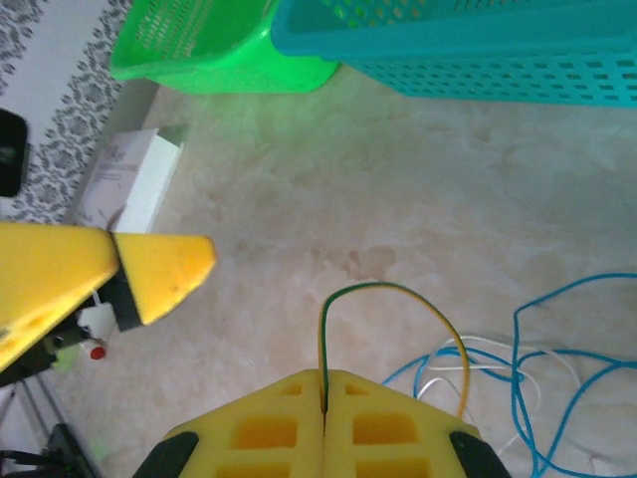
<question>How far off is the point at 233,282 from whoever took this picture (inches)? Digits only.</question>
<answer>14.2</answer>
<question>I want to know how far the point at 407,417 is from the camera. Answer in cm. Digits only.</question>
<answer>6.9</answer>
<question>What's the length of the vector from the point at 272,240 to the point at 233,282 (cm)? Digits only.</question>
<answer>5.6</answer>
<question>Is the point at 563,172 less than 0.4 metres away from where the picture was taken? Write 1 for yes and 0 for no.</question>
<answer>1</answer>
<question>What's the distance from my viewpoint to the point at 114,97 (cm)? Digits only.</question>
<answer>65.8</answer>
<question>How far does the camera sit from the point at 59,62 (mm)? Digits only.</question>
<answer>594</answer>
